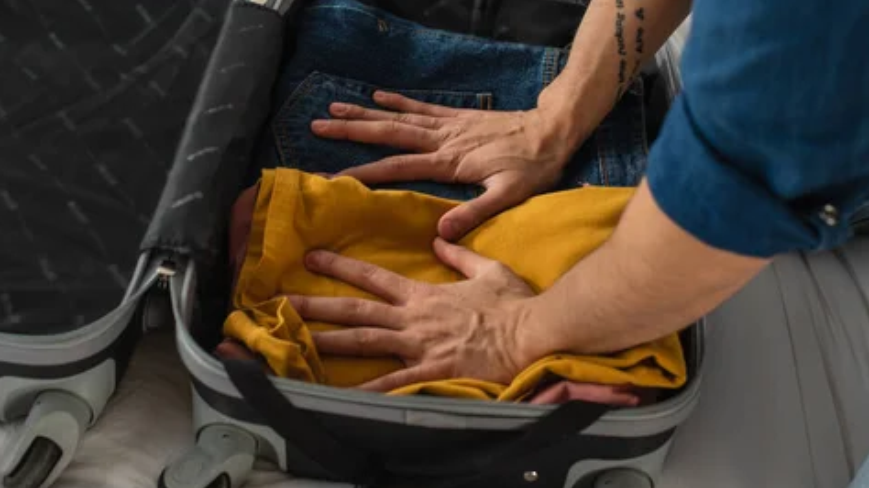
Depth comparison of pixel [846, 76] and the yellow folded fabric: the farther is the yellow folded fabric.
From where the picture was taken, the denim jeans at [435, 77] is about 132.3 cm away.
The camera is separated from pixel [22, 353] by 107.5 cm.
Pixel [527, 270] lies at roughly 115.3 cm from the camera.
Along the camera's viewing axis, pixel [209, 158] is 117.4 cm out.
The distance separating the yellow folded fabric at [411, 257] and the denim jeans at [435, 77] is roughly 19.5 cm.
